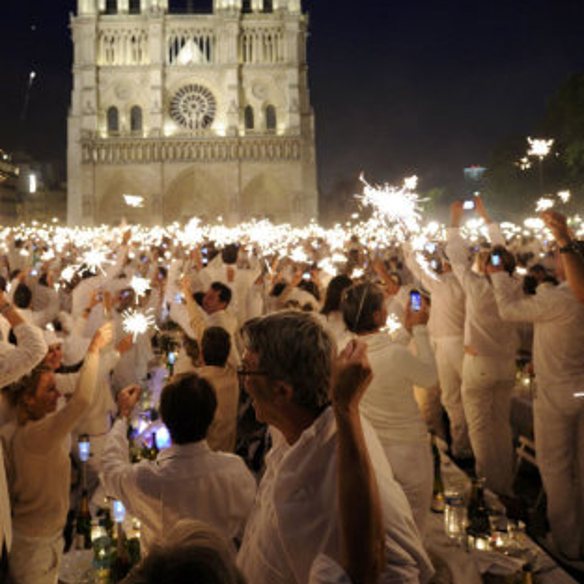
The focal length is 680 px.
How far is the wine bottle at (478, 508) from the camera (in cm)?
385.0
